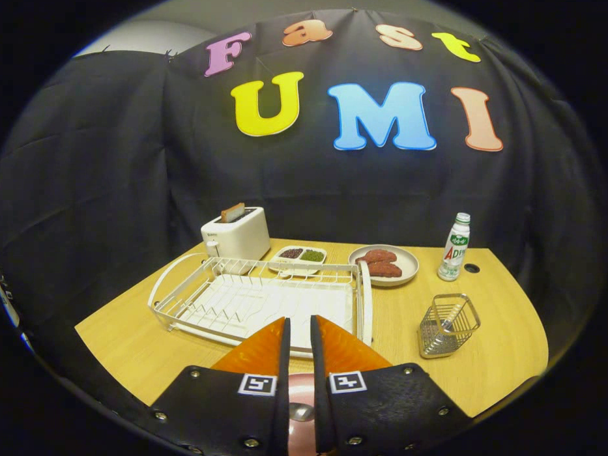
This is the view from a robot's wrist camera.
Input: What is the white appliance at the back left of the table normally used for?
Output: Toasting bread
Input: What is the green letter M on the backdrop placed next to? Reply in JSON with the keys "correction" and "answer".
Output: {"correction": "The letter M is blue, not green.", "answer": "It is between the letters U and I."}
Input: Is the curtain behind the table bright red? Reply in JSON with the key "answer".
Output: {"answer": "no"}
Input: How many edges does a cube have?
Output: A cube has 12 edges.
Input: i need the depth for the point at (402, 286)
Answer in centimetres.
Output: 47
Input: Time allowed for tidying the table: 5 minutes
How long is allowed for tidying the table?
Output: The time allowed for tidying the table is 5 minutes.
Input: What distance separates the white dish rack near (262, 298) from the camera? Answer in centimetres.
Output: 46
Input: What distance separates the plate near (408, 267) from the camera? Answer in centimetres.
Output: 54
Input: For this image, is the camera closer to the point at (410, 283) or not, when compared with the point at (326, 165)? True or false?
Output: True
